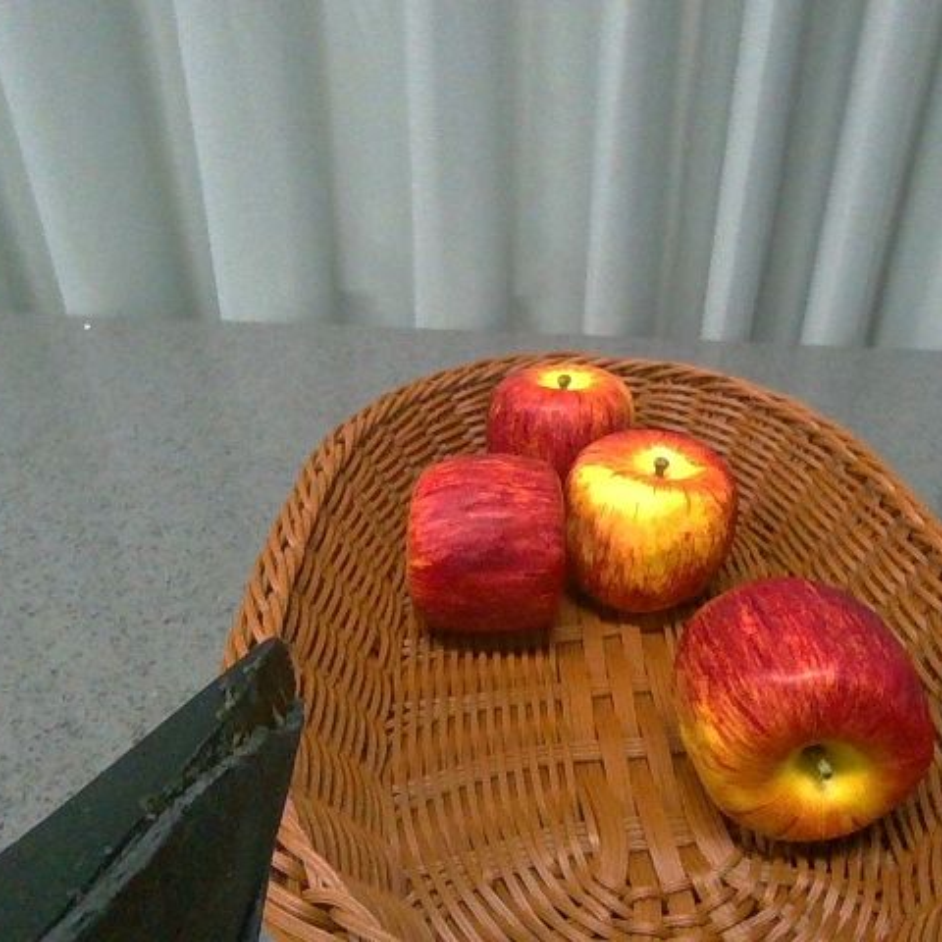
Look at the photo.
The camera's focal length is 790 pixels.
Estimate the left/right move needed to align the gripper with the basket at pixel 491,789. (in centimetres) 2.3 cm to the left
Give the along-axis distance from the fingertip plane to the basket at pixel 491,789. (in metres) approximately 0.087 m
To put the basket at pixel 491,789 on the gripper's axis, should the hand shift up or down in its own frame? down
